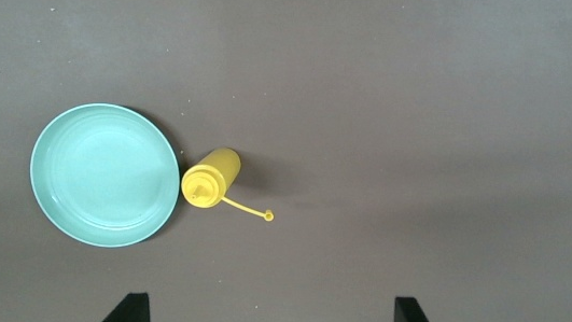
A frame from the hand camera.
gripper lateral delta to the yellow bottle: 8.8 cm left
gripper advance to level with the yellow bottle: 27.3 cm
